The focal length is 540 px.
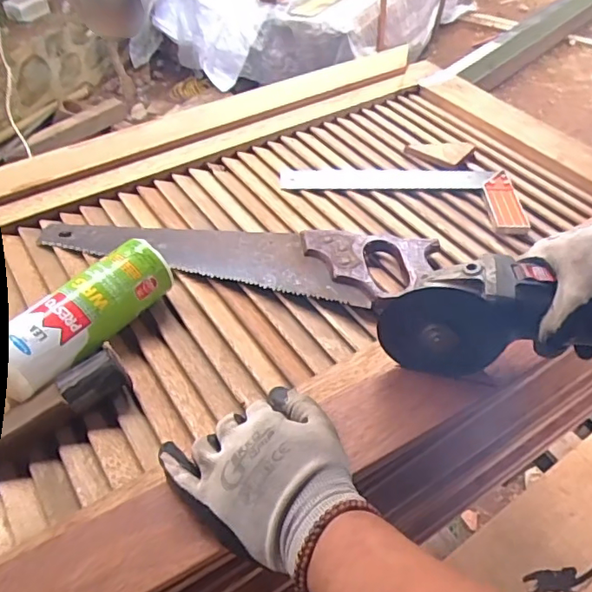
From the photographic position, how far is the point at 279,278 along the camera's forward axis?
1.929 feet

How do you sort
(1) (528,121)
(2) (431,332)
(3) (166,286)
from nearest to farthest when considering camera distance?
(2) (431,332), (3) (166,286), (1) (528,121)

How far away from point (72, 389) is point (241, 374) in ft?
0.497

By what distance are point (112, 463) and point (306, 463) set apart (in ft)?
0.629

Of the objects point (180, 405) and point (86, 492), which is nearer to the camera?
point (86, 492)

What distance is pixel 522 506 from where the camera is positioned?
1124 millimetres

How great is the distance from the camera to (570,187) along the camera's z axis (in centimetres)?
71.1

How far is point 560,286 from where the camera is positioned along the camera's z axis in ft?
1.336

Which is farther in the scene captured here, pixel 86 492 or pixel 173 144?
pixel 173 144

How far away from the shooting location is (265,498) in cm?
35.1

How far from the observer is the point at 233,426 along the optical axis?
0.391m

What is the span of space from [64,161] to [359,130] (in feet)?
1.399

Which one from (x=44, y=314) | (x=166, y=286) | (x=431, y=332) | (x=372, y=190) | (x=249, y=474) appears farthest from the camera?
(x=372, y=190)

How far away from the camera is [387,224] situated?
2.207ft

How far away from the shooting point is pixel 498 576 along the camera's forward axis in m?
1.026

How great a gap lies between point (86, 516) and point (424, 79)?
0.824 m

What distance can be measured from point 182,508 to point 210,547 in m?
0.033

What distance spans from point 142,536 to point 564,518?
1.026 metres

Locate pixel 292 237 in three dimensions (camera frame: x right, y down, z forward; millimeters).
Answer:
(-5, -69, 636)

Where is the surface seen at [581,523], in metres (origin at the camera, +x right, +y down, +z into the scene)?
(0.582, 0.465, 1.096)

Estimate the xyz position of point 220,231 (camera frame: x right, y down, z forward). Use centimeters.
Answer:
(-9.1, -7.8, 64.7)

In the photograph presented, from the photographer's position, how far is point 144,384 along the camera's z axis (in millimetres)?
510

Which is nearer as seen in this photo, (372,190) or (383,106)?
(372,190)
